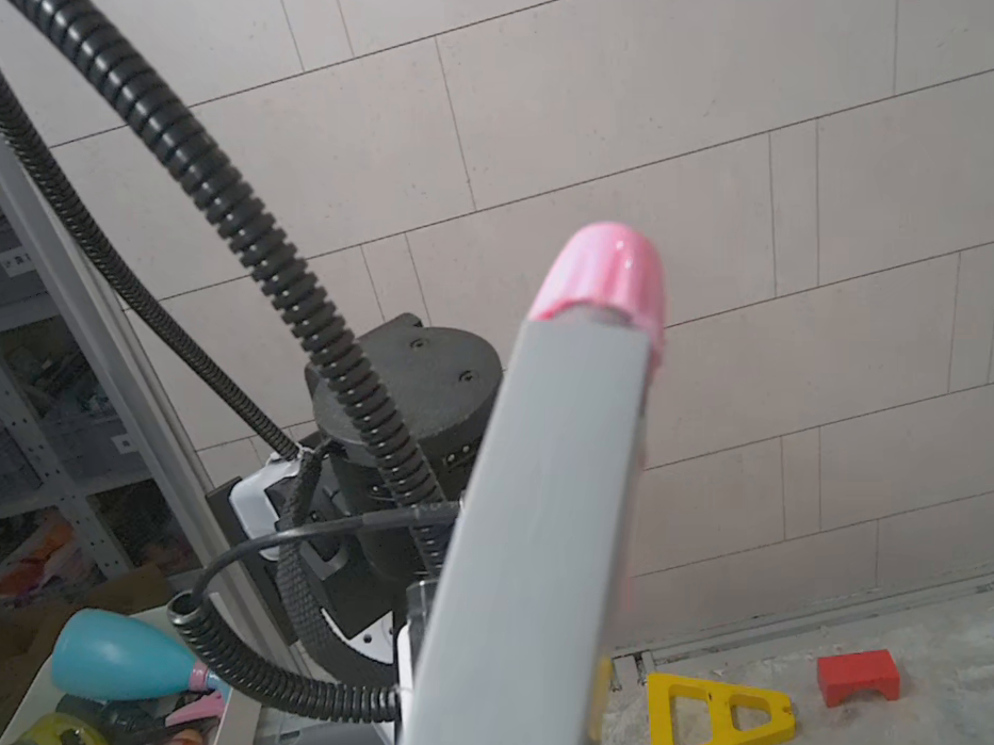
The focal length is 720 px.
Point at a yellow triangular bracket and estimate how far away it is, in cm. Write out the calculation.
Location: (723, 698)
Endpoints: (650, 718), (788, 739)
Apparent size = √((788 − 650)² + (739 − 718)²) = 140 px
Physical size ≈ 11.8 cm
Distance from the camera = focal length × physical size ÷ apparent size = 720 × 11.8 ÷ 140 = 60.7 cm
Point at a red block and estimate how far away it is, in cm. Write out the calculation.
Location: (865, 671)
Endpoints: (818, 683), (898, 674)
Apparent size = √((898 − 818)² + (683 − 674)²) = 81 px
Physical size ≈ 6.6 cm
Distance from the camera = focal length × physical size ÷ apparent size = 720 × 6.6 ÷ 81 = 58.7 cm
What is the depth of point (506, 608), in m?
0.07
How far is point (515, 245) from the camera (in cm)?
58.3
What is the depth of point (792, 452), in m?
0.69
